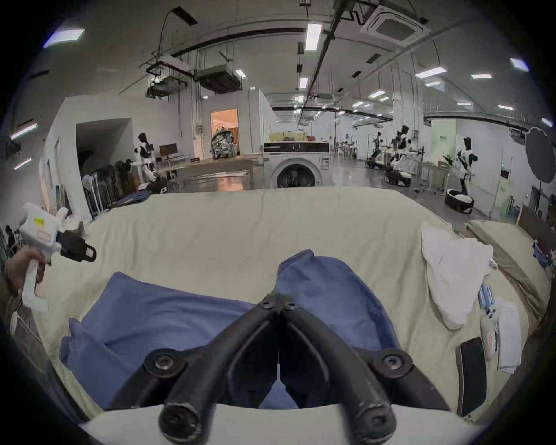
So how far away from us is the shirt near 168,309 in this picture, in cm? 25.2 centimeters.
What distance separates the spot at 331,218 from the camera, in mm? 568 millimeters.
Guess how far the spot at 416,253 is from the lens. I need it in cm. 35.2 centimeters.
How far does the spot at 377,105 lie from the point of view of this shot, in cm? 562.5 centimeters.
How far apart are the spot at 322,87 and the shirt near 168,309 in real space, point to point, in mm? 8870 millimeters.
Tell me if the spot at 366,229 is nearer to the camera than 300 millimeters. No.
